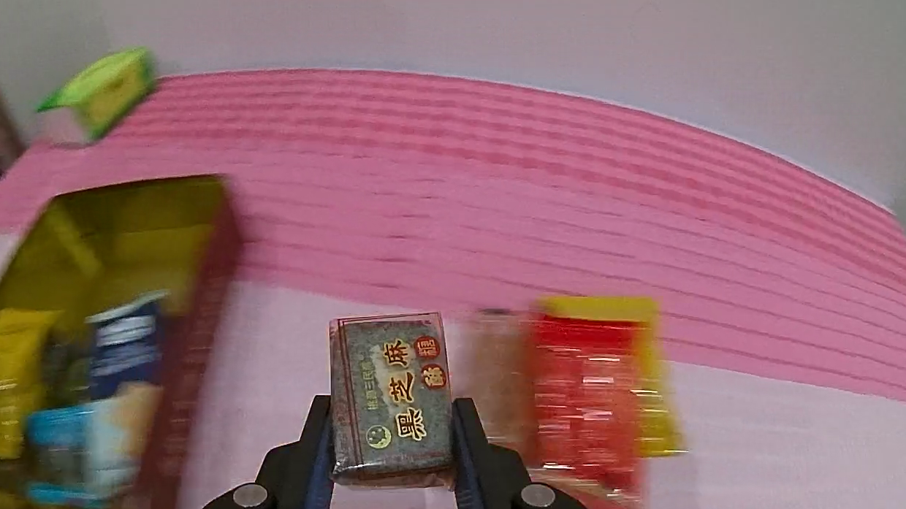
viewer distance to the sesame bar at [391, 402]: 10.9 centimeters.
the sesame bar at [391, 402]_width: 2.9 centimeters.
